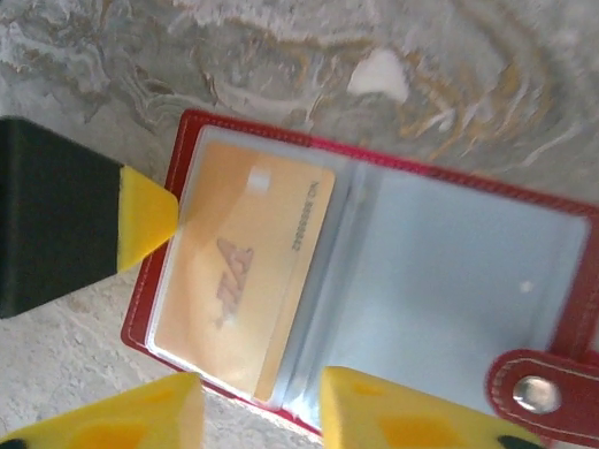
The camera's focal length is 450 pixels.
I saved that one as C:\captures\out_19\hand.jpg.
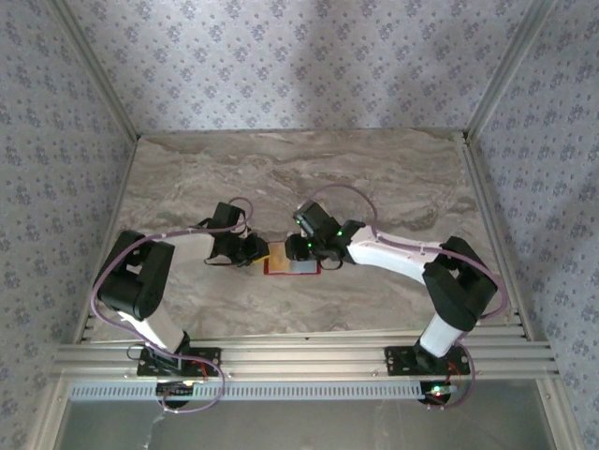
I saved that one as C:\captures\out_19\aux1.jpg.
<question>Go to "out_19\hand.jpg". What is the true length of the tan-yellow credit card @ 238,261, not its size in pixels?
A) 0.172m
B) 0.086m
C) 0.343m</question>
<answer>B</answer>
